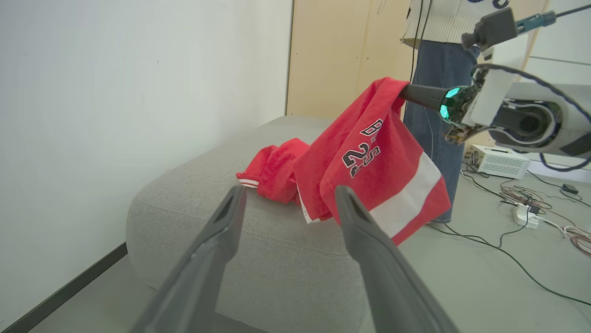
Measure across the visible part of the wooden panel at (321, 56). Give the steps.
True size ≈ 48.1 cm
Endpoints: (291, 54), (360, 59)
Size in the image = √((360 - 291)² + (59 - 54)²) = 69 px
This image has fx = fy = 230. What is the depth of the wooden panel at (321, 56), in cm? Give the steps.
Distance from the camera = focal length × true size / size in the image = 230 × 48.1 / 69 = 160.3 cm
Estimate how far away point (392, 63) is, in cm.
148.3
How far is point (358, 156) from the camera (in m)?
0.22
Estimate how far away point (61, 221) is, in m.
0.53
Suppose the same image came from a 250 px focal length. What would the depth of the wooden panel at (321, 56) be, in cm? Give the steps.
Distance from the camera = focal length × true size / size in the image = 250 × 48.1 / 69 = 174.3 cm
